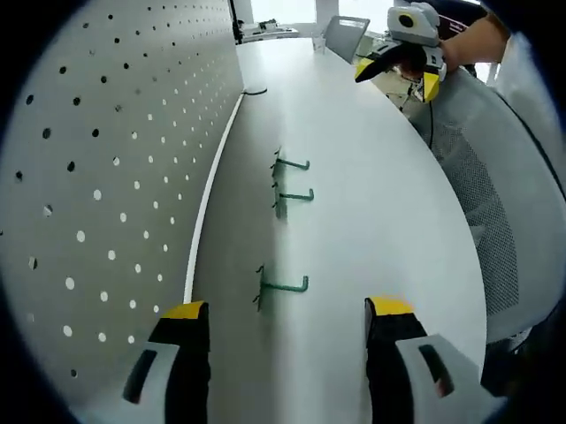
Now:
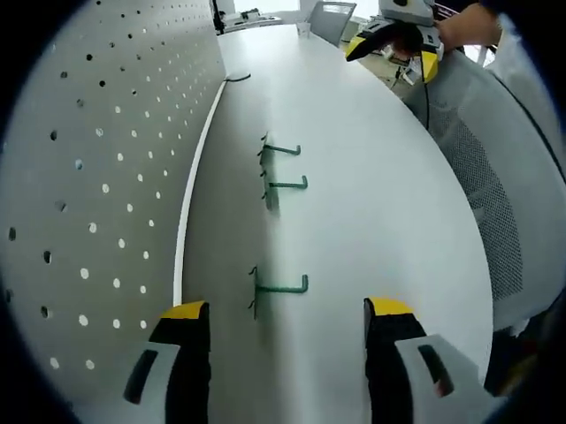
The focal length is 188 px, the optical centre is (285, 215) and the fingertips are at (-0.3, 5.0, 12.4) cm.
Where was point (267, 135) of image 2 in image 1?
[280, 150]
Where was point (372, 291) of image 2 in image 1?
[372, 292]
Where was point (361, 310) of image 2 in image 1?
[361, 310]
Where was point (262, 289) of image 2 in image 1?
[267, 285]
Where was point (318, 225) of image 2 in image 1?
[322, 233]
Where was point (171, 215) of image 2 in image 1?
[177, 225]
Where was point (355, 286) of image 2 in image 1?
[355, 288]
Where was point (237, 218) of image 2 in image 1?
[248, 224]
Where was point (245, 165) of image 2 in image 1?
[258, 178]
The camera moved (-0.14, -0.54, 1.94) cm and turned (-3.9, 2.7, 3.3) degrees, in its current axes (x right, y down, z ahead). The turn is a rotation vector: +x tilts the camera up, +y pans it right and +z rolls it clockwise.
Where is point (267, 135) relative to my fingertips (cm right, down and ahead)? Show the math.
Same point in image 1: (280, 150)
Lens distortion: small
With the camera's turn undone = (280, 150) rotated by (3.9, -2.7, -3.3) degrees = (267, 136)
Disparity in y = 136 - 135 = 1 px, too small to triangulate
Depth ≈ 22.1 cm
Right of the camera ≈ -2.2 cm
Down from the camera ≈ -10.1 cm
From the fingertips = (right, down, depth) - fingertips = (-2.2, -10.1, 22.1) - (-0.3, 5.0, 12.4) = (-1.9, -15.1, 9.7) cm
Between the fingers? no
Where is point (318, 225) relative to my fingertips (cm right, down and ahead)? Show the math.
Same point in image 1: (322, 233)
Lens distortion: small
With the camera's turn undone = (322, 233) rotated by (3.9, -2.7, -3.3) degrees = (313, 218)
Disparity in y = 218 - 225 = -7 px, too small to triangulate
Depth ≈ 16.5 cm
Right of the camera = (x - centre x) * depth / focal length = (318 - 285) * 16.5 / 188 = 2.9 cm
Down from the camera = (y - centre y) * depth / focal length = (225 - 215) * 16.5 / 188 = 0.9 cm
From the fingertips = (right, down, depth) - fingertips = (2.9, 0.9, 16.5) - (-0.3, 5.0, 12.4) = (3.2, -4.1, 4.1) cm
Between the fingers? no
